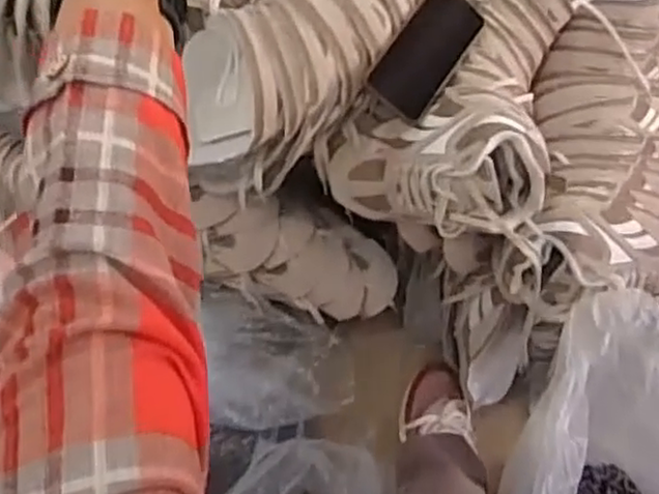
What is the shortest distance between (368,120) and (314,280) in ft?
0.839

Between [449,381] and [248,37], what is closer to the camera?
[248,37]

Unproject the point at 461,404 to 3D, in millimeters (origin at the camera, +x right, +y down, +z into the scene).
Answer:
(181, 213, 988)

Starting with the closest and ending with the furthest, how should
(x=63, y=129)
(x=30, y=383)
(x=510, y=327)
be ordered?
(x=30, y=383), (x=63, y=129), (x=510, y=327)

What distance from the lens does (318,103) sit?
0.775 m

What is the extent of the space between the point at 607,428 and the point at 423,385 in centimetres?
33.1

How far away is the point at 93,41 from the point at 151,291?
11.3 centimetres

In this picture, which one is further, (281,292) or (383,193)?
(281,292)

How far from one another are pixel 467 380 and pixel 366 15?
0.491 meters

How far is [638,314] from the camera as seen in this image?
2.329ft

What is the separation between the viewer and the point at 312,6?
2.499 feet

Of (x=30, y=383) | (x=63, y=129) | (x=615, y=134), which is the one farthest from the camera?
(x=615, y=134)

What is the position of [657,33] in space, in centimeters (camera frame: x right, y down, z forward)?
(40.9, -26.6, 85.7)

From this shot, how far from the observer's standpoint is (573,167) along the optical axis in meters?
0.800

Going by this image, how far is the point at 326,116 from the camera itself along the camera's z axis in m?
0.804

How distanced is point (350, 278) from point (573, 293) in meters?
0.312

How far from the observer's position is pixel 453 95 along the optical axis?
772mm

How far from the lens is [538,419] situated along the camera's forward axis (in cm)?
70.3

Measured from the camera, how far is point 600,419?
2.402ft

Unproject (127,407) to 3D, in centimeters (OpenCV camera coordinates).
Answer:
(-6.7, 5.4, 25.8)

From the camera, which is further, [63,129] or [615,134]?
[615,134]

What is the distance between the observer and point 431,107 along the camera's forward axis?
2.599 ft

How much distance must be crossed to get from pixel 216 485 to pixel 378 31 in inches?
21.61
